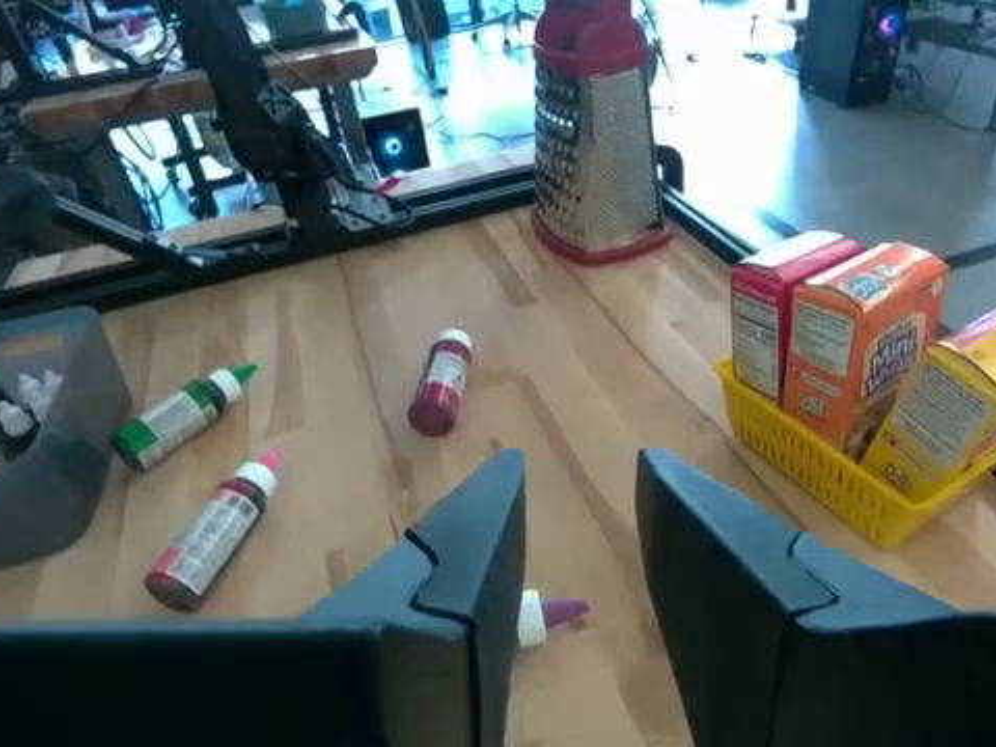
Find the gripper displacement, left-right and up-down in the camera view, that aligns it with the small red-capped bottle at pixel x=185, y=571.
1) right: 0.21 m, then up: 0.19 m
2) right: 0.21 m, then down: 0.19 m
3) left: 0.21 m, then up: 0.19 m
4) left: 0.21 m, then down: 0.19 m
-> 4
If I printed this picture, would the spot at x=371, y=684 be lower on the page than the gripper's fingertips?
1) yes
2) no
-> 1
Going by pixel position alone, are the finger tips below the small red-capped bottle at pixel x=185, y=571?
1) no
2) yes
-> 1
